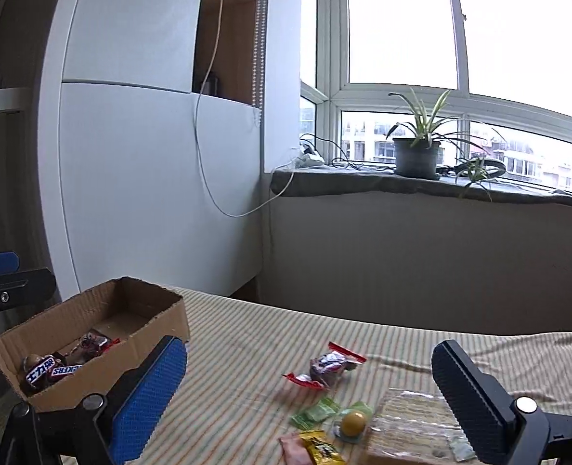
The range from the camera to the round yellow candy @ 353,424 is 22 centimeters.
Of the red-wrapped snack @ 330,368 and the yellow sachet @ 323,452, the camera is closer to the yellow sachet.
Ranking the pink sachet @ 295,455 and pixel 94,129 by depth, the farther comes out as pixel 94,129.
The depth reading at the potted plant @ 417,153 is 75 centimeters.
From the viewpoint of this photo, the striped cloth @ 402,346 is 34 centimeters away.
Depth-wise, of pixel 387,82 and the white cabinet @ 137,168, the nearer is the white cabinet @ 137,168.
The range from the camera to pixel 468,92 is 116 centimeters.
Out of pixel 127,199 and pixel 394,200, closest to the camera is pixel 127,199.
